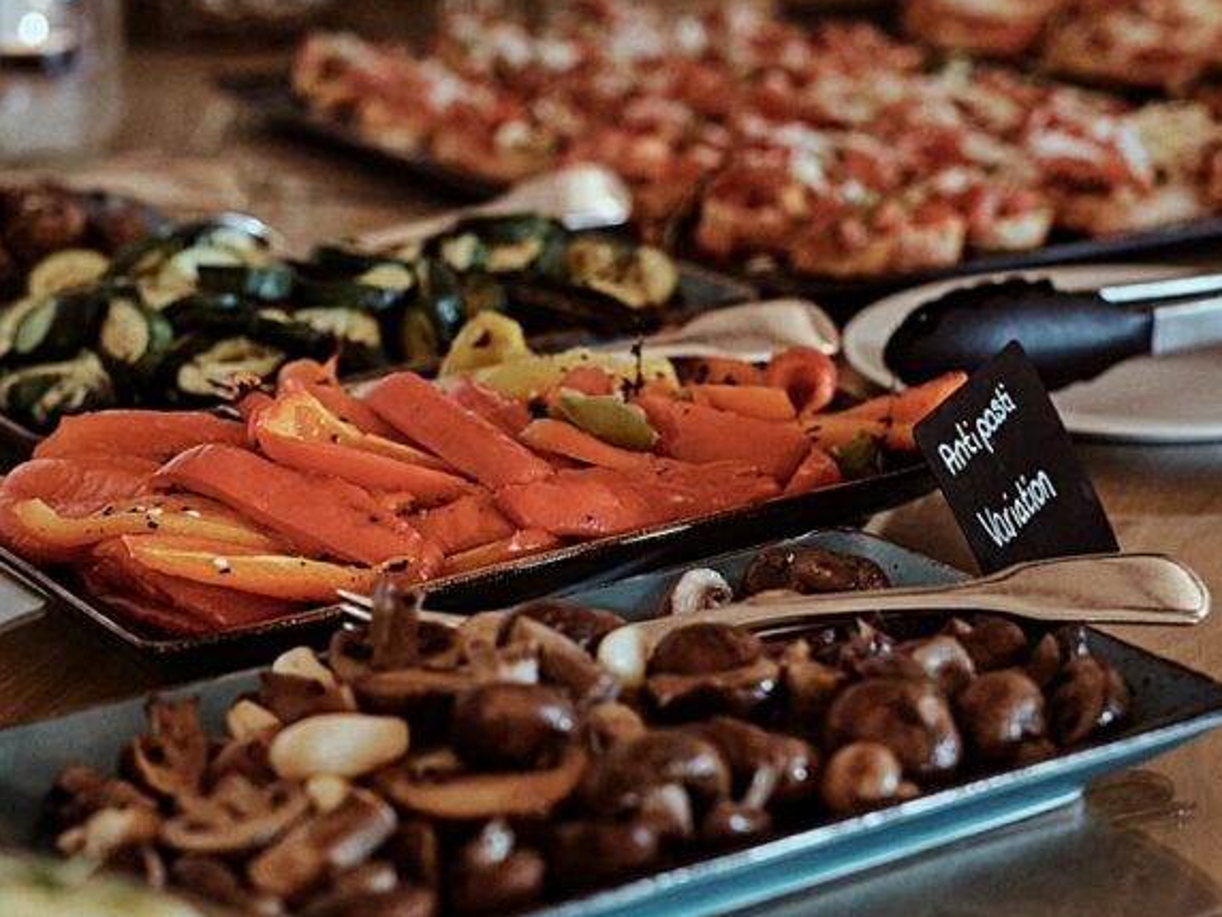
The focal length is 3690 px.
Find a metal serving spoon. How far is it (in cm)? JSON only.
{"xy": [983, 593], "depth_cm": 101.3}
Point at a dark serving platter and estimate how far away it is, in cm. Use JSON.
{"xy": [663, 894], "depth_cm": 88.7}
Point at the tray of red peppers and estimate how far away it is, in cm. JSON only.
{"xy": [430, 482], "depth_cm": 113.7}
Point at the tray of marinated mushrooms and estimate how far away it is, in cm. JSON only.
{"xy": [577, 764], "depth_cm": 90.4}
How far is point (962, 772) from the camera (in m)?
0.942
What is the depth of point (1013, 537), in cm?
108.5
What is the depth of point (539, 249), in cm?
142.9
